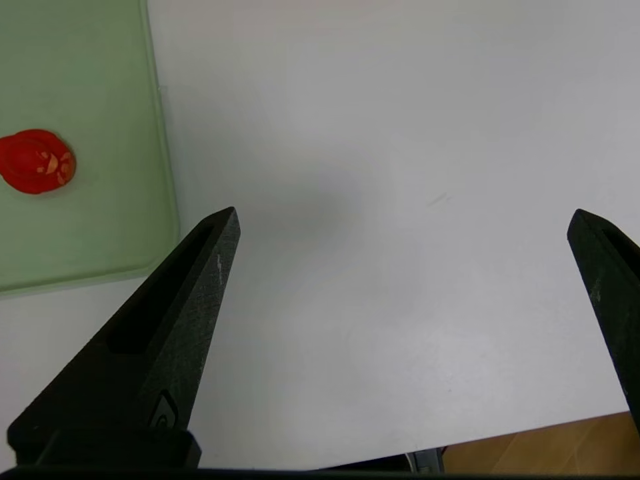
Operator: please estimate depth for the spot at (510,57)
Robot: 33.5 centimetres
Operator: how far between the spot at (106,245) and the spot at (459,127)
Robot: 28.6 centimetres
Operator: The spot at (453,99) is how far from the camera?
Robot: 33.5 centimetres
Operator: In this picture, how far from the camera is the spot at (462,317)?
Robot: 32.6 centimetres
